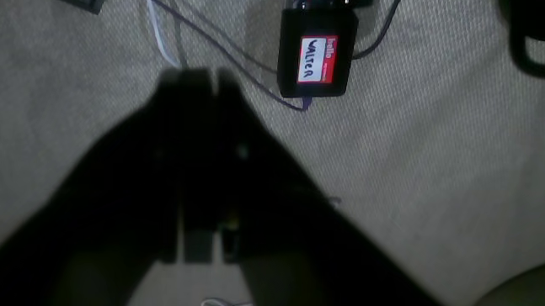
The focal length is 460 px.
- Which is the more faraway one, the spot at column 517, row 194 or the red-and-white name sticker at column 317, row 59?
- The spot at column 517, row 194 is further away.
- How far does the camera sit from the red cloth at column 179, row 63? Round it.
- I don't see a red cloth.
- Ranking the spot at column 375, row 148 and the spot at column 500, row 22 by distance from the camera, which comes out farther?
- The spot at column 375, row 148, it's more distant.
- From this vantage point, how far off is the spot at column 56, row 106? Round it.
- It's roughly 64 cm from the lens.
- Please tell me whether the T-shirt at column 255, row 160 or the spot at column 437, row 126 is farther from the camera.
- I can't spot any T-shirt.
